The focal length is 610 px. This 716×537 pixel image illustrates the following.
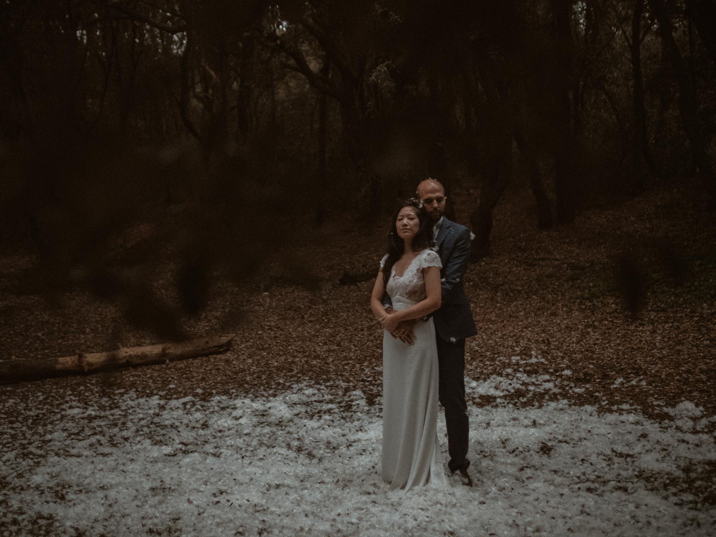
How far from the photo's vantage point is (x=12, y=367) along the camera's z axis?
5.99 m

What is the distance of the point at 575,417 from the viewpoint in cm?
453

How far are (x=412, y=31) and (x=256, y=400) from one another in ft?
15.6

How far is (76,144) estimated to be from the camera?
86cm

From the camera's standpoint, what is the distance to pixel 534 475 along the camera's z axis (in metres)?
3.48

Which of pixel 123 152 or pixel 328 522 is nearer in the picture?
pixel 123 152

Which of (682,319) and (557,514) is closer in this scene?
(557,514)

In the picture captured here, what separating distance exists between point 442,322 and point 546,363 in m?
3.36

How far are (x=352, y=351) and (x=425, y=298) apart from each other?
4.01 meters

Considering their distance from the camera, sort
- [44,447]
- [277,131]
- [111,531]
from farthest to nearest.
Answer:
[44,447] > [111,531] > [277,131]

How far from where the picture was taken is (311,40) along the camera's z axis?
1068mm

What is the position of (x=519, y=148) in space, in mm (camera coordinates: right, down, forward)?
(248, -184, 950)

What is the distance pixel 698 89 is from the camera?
444 cm

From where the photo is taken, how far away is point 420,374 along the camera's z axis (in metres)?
3.06

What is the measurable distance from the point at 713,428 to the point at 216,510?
326 centimetres

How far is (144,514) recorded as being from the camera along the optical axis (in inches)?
123

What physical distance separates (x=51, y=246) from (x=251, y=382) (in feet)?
17.0

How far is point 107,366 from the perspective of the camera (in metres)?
1.26

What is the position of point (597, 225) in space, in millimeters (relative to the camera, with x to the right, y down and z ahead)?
(374, -67, 974)

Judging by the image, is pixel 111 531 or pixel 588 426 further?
pixel 588 426

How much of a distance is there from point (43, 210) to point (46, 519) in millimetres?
2916

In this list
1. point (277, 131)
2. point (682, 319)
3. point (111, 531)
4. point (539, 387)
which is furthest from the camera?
point (682, 319)

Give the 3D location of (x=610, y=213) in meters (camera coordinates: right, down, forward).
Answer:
(0.38, -0.08, 0.93)
